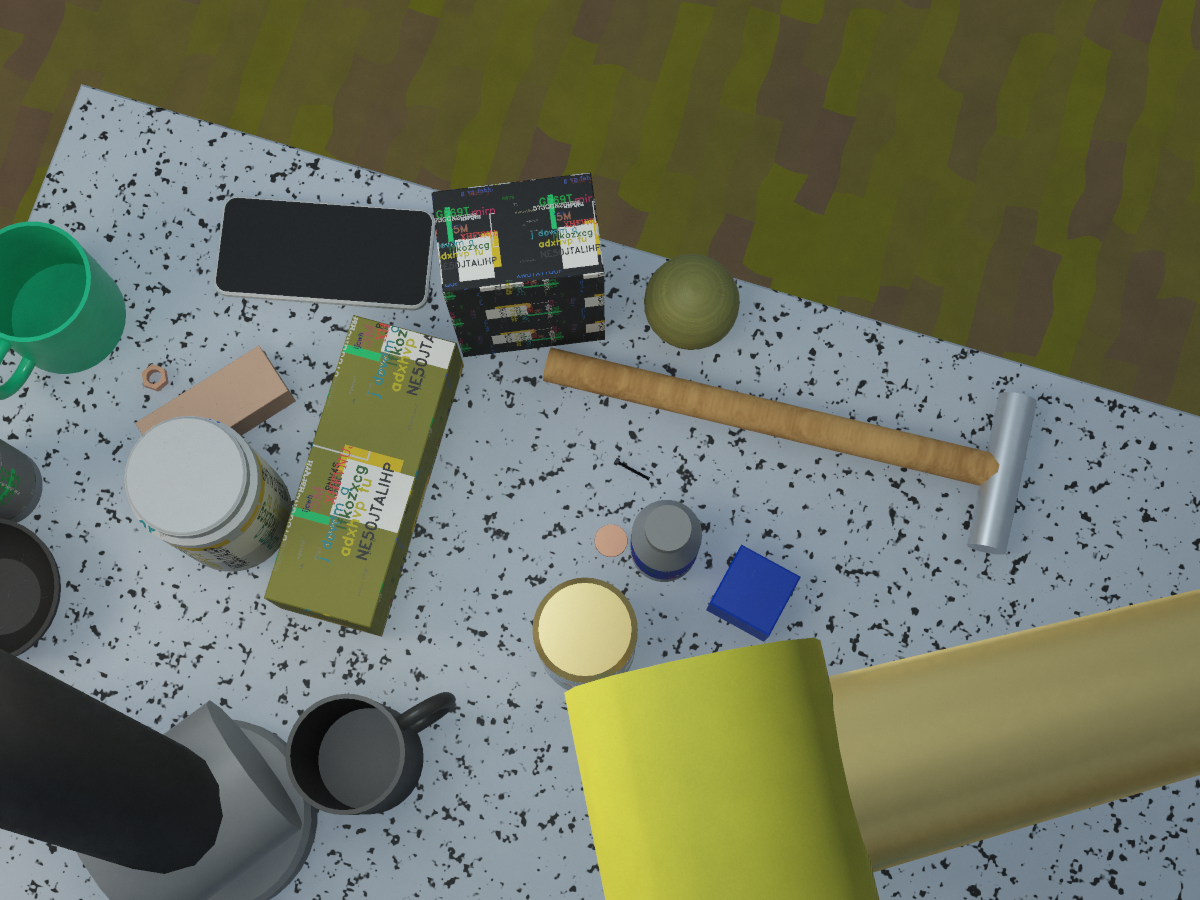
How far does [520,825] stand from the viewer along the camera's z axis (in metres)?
1.216

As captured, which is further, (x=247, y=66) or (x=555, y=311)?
(x=247, y=66)

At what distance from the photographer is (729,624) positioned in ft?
4.073

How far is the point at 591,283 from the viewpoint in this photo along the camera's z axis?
3.740 feet

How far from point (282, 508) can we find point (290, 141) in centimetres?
96.5

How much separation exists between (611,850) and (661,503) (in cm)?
58.5

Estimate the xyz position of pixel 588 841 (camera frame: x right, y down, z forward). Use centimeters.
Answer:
(-0.8, 26.5, 121.3)

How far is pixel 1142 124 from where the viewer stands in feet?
6.833

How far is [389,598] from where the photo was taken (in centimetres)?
122.6

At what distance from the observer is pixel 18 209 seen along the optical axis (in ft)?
6.787

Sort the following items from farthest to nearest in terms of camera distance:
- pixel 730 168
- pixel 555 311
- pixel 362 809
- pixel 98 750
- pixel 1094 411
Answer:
pixel 730 168 > pixel 1094 411 > pixel 555 311 > pixel 362 809 > pixel 98 750

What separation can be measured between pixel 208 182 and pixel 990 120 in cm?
108.9

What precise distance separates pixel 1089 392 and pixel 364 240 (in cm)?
52.8

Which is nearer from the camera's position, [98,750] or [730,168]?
[98,750]

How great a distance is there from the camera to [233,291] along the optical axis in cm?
128.1

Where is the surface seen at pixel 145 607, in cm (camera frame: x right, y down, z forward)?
(-31.5, 10.9, 124.6)

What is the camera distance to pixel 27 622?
1240 millimetres
